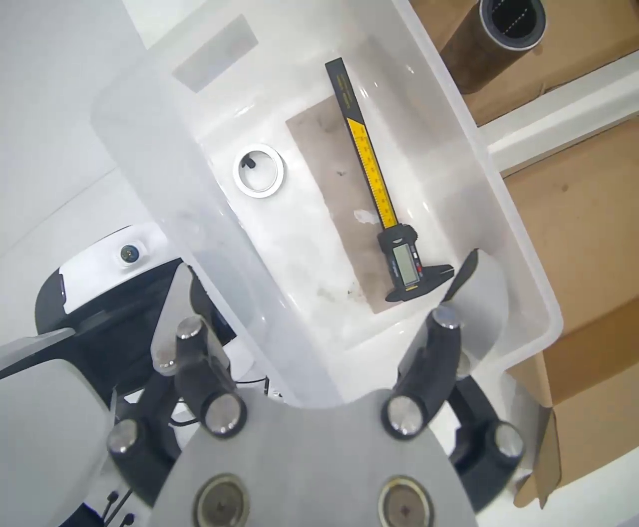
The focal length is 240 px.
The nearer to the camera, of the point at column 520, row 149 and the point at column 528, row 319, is the point at column 528, row 319.
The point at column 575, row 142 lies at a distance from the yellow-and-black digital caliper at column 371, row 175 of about 21cm.
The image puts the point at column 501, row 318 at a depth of 8cm.
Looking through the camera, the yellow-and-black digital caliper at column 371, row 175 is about 22cm away.
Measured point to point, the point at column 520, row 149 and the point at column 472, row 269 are 22cm apart.
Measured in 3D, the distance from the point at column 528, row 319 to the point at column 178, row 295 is 22cm.
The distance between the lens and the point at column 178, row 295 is 10cm.
